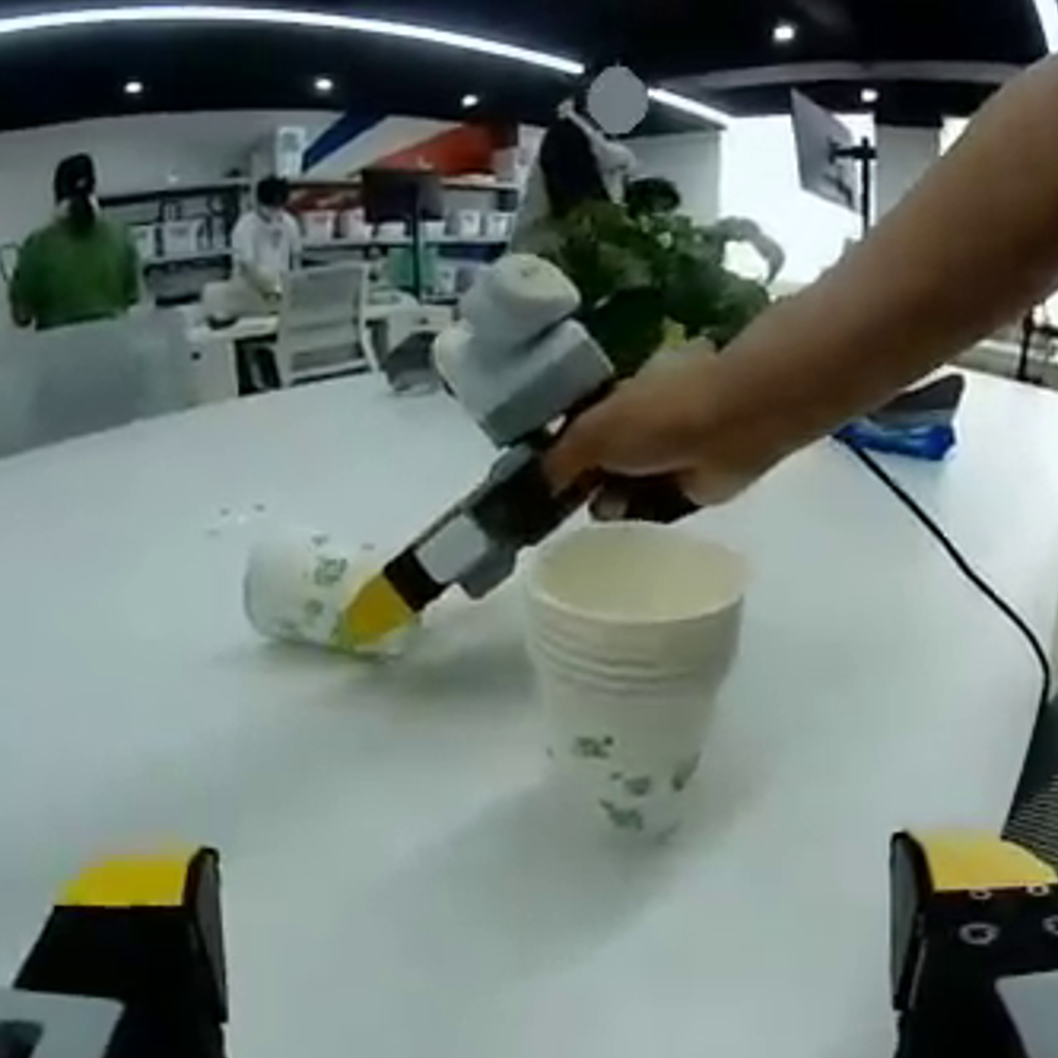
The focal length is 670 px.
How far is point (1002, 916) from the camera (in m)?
0.067
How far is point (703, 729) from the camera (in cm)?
22.7
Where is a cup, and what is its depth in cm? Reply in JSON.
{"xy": [633, 630], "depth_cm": 19.2}
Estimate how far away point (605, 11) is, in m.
3.615
